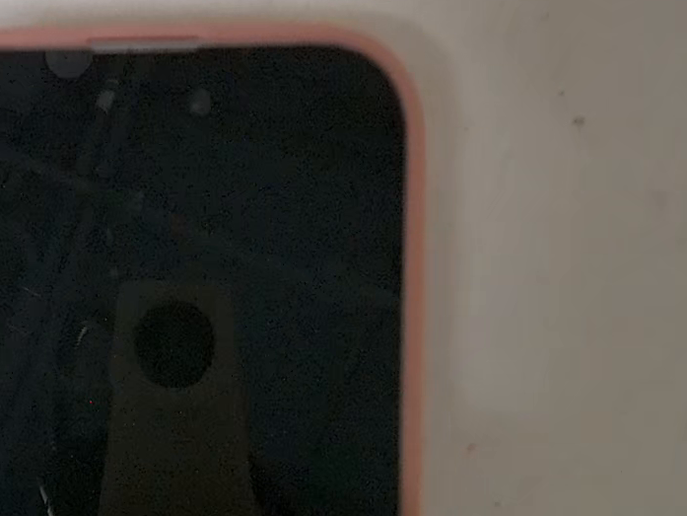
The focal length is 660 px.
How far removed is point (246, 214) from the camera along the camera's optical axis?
0.090m

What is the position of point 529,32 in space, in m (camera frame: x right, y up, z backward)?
(0.026, 0.032, -0.125)

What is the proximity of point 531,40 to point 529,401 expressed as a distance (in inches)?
2.11

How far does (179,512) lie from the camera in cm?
8.3

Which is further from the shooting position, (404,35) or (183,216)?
(404,35)

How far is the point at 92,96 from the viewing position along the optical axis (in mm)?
86

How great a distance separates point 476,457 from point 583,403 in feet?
0.061

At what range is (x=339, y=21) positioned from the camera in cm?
11.6

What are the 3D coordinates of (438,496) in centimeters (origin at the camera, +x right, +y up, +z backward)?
(1.4, -3.6, -11.3)

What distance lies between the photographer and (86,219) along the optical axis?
8.4 cm

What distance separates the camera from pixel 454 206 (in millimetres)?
119

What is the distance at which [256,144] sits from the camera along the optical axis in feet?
0.302

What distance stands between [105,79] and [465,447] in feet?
0.253

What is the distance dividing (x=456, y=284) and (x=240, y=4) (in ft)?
0.177

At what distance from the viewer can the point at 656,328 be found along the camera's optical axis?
0.127m

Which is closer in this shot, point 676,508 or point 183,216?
point 183,216

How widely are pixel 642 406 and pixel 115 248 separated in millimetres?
88

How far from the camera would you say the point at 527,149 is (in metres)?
0.123

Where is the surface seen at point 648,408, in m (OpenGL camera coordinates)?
(0.046, -0.024, -0.125)
